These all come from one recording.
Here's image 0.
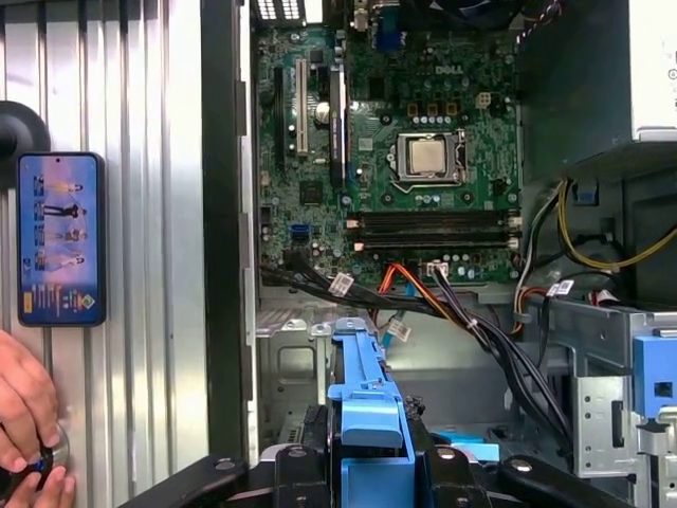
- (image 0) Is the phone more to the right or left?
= left
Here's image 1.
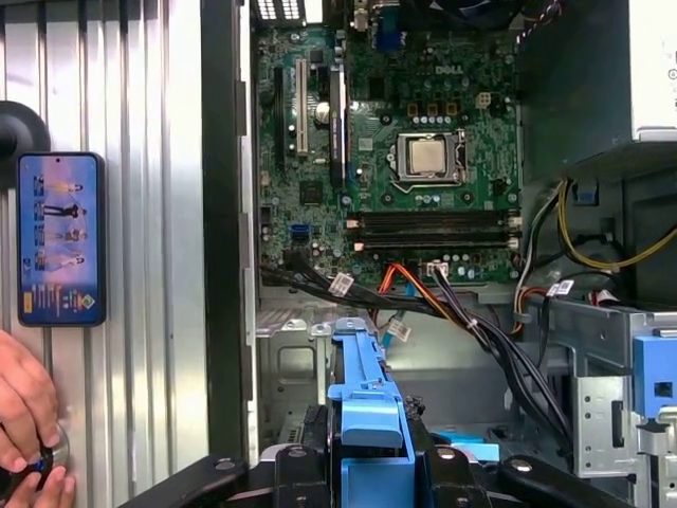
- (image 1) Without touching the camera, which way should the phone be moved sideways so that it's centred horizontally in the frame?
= right
